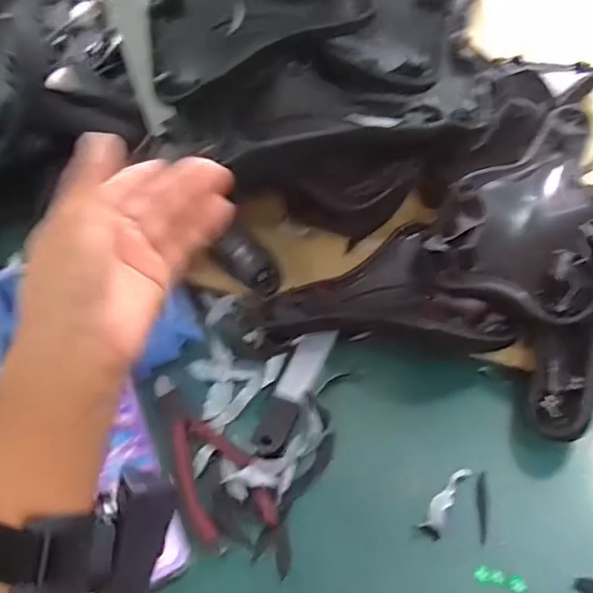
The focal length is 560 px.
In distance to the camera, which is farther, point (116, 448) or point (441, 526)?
point (116, 448)

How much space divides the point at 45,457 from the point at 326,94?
36.9 cm

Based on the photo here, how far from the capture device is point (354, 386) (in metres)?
0.462

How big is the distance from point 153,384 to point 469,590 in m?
0.283

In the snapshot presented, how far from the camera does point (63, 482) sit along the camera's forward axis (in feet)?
0.851

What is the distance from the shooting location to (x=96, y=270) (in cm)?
27.2

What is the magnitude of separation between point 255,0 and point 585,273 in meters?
0.370

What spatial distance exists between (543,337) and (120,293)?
1.114 feet

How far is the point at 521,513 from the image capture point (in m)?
0.390

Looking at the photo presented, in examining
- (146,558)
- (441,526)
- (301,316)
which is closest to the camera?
(146,558)

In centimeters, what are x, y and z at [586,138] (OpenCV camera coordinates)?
(26.9, -14.6, 50.1)

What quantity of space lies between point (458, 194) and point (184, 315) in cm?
25.4

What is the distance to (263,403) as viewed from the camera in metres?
0.462

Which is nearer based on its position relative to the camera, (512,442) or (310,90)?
(512,442)

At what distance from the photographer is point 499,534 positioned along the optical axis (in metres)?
0.385

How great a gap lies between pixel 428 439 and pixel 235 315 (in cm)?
20.7

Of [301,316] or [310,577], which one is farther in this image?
[301,316]

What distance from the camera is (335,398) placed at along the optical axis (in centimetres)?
45.8

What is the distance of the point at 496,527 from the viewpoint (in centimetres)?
38.8

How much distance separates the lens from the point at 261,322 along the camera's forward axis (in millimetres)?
489

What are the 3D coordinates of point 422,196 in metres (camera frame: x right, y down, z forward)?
(0.135, -0.107, 0.587)

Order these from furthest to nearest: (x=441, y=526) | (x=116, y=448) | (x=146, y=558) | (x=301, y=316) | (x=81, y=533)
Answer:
(x=301, y=316), (x=116, y=448), (x=441, y=526), (x=146, y=558), (x=81, y=533)

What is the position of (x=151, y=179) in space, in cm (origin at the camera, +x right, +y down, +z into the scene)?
(-8.9, -7.3, 34.3)
